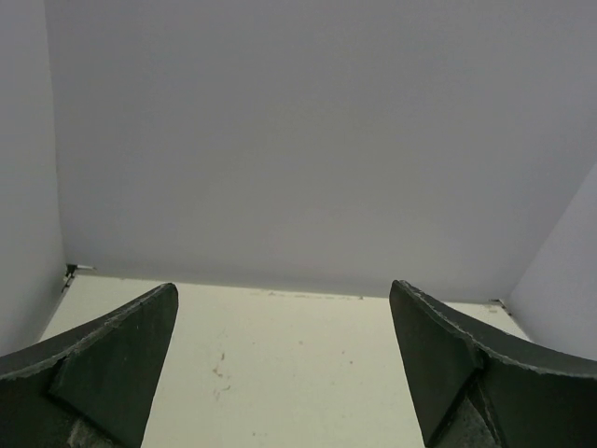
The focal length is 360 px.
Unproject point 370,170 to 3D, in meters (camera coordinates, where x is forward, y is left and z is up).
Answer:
(0.795, -0.145, 0.124)

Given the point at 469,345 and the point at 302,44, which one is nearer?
the point at 469,345

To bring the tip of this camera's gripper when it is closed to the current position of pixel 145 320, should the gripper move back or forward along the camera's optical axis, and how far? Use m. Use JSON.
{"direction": "back", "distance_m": 0.032}

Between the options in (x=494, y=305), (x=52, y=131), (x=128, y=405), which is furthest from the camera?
(x=494, y=305)

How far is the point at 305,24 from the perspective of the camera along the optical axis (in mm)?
624

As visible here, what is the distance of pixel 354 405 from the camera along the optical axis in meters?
0.648

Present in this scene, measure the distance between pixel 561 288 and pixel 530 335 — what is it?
5.99 inches

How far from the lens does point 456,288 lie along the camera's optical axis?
1.037m

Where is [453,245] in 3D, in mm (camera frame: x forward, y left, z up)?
(951, -392, -47)

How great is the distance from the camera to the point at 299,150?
745 millimetres

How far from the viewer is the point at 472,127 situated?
77.8cm

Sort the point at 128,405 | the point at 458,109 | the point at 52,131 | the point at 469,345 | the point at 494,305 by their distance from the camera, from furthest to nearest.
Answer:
the point at 494,305
the point at 458,109
the point at 52,131
the point at 128,405
the point at 469,345

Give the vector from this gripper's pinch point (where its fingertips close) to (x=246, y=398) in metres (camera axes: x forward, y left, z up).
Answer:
(0.463, 0.090, -0.265)

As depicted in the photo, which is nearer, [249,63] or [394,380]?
[249,63]

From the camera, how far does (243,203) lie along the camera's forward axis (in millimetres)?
788

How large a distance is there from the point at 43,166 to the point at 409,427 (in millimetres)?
790

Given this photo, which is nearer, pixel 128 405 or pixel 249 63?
pixel 128 405

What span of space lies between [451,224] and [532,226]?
244 mm

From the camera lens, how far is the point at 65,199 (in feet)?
2.364

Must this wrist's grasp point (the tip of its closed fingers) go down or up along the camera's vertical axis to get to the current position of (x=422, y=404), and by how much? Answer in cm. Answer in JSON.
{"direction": "down", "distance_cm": 3.1}

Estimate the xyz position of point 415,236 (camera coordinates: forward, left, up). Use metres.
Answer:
(0.914, -0.279, -0.024)

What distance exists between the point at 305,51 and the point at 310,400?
619 millimetres

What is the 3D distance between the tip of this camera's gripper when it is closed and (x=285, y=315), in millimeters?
684

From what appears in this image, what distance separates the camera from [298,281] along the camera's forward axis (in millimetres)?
925

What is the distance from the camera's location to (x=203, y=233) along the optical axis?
812mm

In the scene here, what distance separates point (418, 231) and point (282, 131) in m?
0.427

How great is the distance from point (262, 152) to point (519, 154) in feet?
1.941
